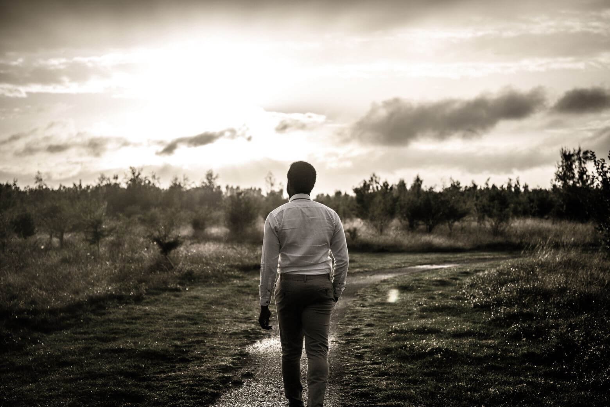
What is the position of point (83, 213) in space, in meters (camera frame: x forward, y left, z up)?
(22.39, 11.47, -0.52)

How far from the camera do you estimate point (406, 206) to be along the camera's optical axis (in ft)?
103

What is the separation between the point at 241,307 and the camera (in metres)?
11.4

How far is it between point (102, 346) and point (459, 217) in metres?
27.4

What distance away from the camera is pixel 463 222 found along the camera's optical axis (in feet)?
110

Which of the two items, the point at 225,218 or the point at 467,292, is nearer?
the point at 467,292

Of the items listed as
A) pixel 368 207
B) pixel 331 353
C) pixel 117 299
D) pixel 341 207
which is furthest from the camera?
pixel 341 207

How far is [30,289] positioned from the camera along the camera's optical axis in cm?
1189

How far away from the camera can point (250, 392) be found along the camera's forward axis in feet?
18.8

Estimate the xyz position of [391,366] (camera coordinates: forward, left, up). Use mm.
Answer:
(6516, -1300, -2455)

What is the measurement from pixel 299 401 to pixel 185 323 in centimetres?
582

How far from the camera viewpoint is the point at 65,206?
2617 cm

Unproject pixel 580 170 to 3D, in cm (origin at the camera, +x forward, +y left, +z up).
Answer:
(1897, -1209, 145)

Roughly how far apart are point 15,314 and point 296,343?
338 inches

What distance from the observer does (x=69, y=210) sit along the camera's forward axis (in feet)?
81.9

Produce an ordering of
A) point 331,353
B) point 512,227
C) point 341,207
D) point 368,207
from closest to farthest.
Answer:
point 331,353 < point 512,227 < point 368,207 < point 341,207

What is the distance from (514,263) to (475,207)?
18944 mm

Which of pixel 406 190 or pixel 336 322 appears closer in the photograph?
pixel 336 322

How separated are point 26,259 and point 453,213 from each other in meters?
25.5

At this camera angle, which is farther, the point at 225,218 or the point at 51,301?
the point at 225,218

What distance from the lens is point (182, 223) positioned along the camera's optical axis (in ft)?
107

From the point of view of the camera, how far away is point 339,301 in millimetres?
11906

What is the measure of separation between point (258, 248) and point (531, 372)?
17851 millimetres
